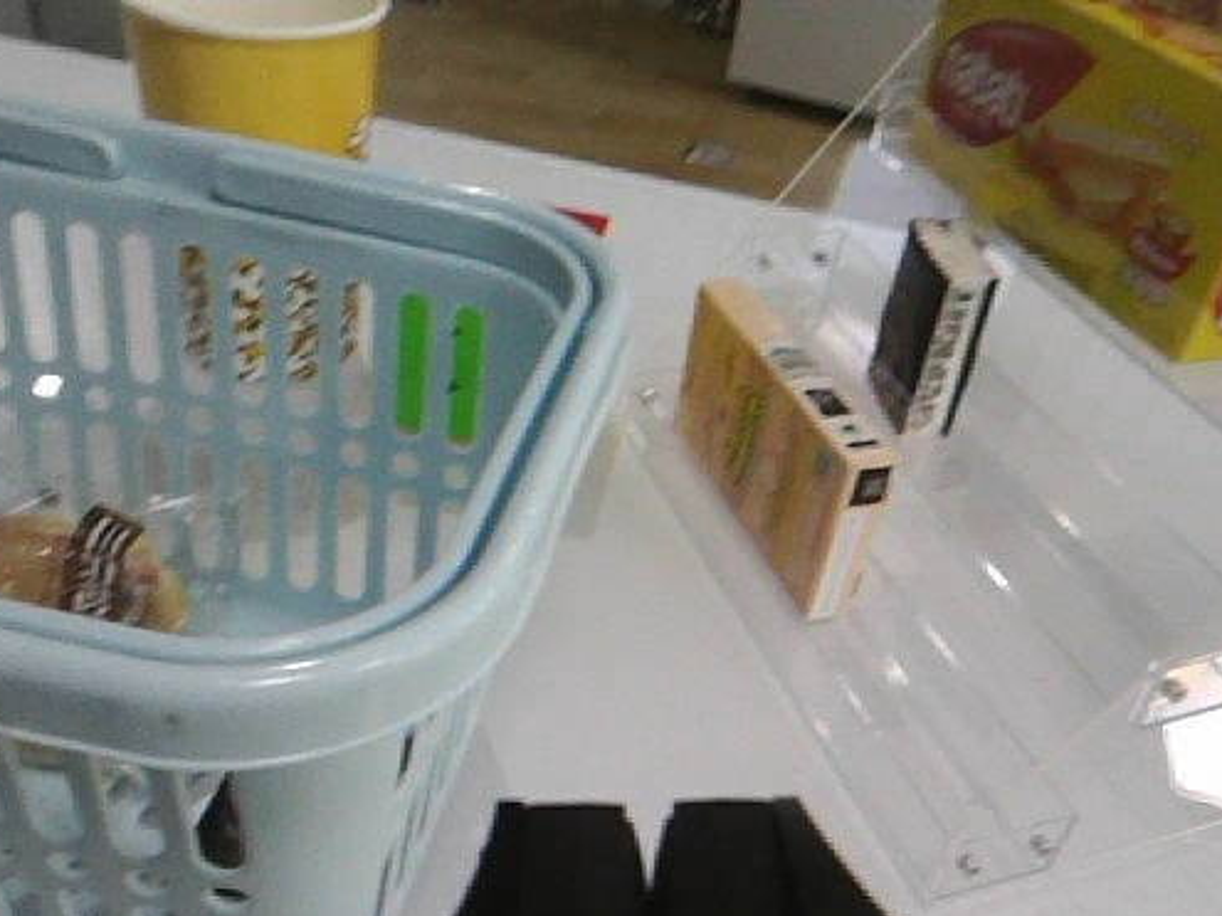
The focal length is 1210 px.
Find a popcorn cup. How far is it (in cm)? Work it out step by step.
Position in the image: (280, 72)
Edges: (139, 79), (376, 79)
Size in pixels = 376 − 139 = 237 px
Physical size ≈ 10.0 cm
Distance from the camera = focal length × physical size ÷ size in pixels = 1210 × 10.0 ÷ 237 = 51.1 cm
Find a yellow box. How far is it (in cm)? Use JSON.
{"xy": [1146, 154], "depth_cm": 43.5}
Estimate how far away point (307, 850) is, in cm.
27.8
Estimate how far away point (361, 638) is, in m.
0.227
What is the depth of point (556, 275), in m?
0.369
